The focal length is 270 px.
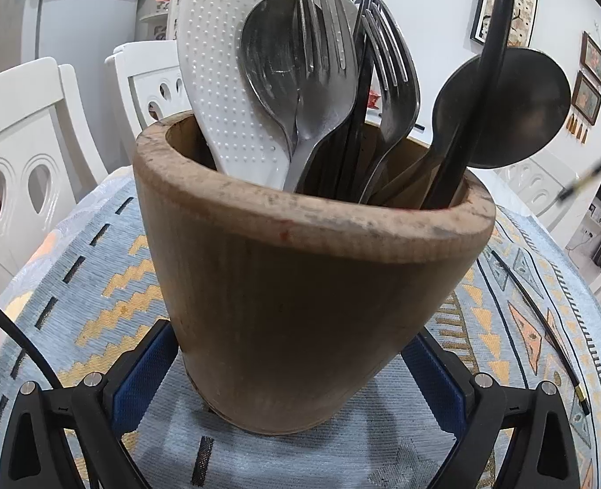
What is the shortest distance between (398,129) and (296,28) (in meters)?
0.046

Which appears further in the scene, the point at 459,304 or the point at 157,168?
the point at 459,304

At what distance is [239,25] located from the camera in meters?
0.062

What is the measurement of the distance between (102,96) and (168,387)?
3.266ft

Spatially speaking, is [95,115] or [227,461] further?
[95,115]

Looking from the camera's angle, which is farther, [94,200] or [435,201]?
[94,200]

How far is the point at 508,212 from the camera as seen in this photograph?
1.379 feet

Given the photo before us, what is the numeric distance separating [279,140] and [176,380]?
0.120 metres

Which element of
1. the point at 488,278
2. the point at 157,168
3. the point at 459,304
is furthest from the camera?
the point at 488,278

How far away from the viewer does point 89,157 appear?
0.241m

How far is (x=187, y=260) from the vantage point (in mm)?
42

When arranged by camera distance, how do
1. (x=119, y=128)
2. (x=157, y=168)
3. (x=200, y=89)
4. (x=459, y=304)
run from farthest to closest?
(x=119, y=128) > (x=459, y=304) > (x=200, y=89) > (x=157, y=168)

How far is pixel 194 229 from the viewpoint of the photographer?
0.120ft

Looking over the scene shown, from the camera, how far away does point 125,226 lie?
0.182 m

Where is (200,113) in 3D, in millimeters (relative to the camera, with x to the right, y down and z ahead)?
(-26, -34, 61)

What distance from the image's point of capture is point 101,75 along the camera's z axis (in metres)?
0.591

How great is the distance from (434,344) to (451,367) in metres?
0.015

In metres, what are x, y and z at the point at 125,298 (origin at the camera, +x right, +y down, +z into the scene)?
(-0.108, 0.033, 0.141)

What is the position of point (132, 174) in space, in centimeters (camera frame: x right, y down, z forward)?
(-18.1, -7.6, 24.6)

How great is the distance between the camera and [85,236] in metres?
0.163

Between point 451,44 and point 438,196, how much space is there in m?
1.023

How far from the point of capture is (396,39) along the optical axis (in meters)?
0.065
